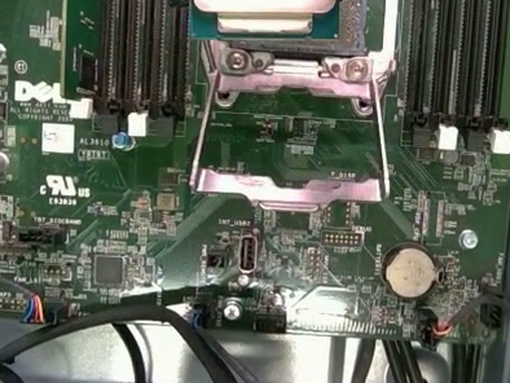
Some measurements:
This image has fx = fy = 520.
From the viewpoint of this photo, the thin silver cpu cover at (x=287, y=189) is 21 cm away.
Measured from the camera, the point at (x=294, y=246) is 21 cm away.
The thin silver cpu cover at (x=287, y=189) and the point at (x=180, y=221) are 5 cm apart.
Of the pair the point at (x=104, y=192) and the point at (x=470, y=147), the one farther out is the point at (x=104, y=192).
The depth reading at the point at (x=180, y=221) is 21 cm.
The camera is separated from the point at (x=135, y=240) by 21 cm.
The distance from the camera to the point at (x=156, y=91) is 20 cm.
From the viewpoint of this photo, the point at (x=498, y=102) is 19 cm away.
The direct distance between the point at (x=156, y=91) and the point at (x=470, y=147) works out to 12 cm.
